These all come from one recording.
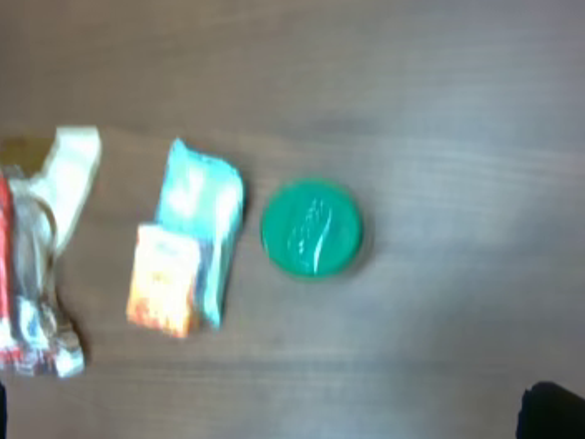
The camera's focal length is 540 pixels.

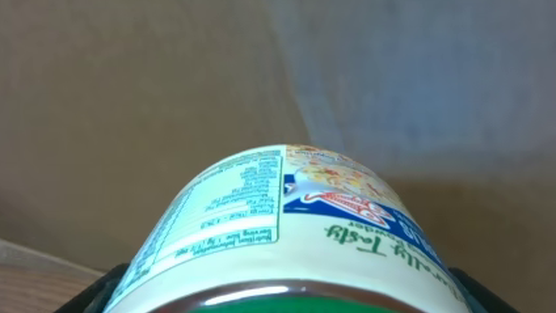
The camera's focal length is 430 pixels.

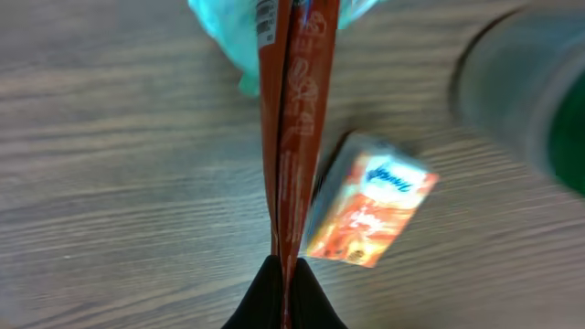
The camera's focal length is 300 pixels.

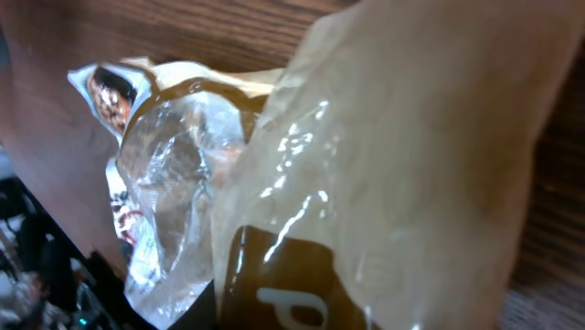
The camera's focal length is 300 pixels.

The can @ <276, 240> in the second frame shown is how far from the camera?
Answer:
roughly 71 millimeters
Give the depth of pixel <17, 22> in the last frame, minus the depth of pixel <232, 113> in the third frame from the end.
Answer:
55 millimeters
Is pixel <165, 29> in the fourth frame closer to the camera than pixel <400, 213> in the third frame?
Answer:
yes
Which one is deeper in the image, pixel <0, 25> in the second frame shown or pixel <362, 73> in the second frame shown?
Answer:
pixel <0, 25> in the second frame shown
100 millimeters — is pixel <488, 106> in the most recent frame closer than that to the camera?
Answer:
yes
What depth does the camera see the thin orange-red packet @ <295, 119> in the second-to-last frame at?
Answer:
roughly 85 millimeters
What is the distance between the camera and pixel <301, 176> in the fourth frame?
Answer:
roughly 73 millimeters
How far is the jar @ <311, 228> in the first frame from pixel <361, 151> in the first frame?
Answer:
roughly 103 millimeters
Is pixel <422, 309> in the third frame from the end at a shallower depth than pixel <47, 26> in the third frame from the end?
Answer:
yes
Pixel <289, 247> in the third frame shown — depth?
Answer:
roughly 84 millimeters
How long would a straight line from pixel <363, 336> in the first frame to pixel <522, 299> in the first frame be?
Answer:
roughly 115 millimeters
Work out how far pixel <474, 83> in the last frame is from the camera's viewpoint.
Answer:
roughly 63 millimeters
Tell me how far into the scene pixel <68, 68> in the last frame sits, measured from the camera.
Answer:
roughly 228 millimeters
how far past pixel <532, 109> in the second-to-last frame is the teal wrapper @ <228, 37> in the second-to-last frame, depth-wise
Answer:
roughly 26 millimeters
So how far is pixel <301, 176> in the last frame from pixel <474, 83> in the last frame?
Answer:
roughly 43 millimeters
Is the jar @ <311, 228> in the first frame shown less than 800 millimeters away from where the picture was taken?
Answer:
yes
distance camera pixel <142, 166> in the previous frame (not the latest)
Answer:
roughly 167 millimeters
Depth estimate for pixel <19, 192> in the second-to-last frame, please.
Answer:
roughly 168 millimeters
